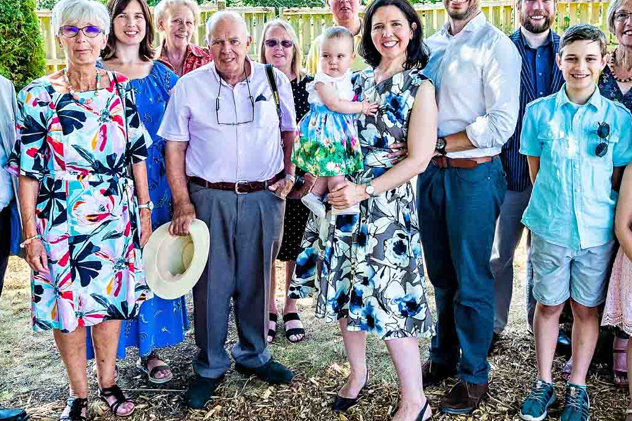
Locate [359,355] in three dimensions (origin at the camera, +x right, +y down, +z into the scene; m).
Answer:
(0.23, 0.73, 3.35)

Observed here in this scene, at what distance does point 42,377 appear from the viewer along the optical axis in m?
4.07

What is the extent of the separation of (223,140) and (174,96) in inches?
13.1

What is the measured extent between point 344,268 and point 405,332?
0.41 meters

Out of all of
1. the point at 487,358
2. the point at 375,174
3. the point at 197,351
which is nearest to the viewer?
the point at 375,174

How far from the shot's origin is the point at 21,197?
312 cm

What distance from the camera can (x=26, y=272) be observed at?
605cm

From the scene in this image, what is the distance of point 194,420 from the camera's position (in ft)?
11.5

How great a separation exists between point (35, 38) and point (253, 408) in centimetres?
504

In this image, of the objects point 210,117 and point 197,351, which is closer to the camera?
point 210,117

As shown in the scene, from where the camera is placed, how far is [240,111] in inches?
134

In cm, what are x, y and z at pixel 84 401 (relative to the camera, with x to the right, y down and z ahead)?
(-116, 96, 356)

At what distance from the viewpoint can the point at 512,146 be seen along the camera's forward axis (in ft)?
12.2

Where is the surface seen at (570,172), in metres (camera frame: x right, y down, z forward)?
(1.22, -0.18, 2.99)

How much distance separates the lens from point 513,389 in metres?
3.56

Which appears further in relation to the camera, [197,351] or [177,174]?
[197,351]

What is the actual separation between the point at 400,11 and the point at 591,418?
223 centimetres

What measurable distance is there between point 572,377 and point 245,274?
1.81 metres

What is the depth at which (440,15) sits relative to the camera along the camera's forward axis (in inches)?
376

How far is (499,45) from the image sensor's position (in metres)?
3.13

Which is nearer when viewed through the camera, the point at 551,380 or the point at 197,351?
the point at 551,380

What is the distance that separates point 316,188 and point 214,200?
66 cm

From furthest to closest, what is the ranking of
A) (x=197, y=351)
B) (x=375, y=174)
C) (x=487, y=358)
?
(x=197, y=351) → (x=487, y=358) → (x=375, y=174)
